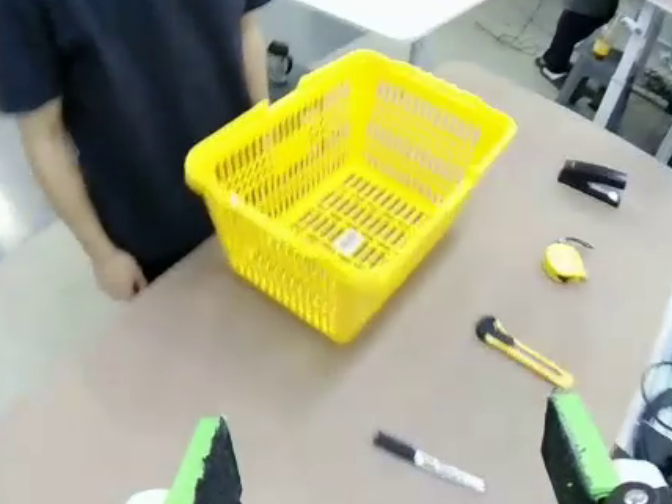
The spot at pixel (487, 344) appears at a camera distance of 70.8 cm.
The image puts the spot at pixel (110, 105) at a depth of 68.8 cm.
A string stretched from the spot at pixel (377, 231) to the spot at pixel (613, 101) would measure 180.3 cm.
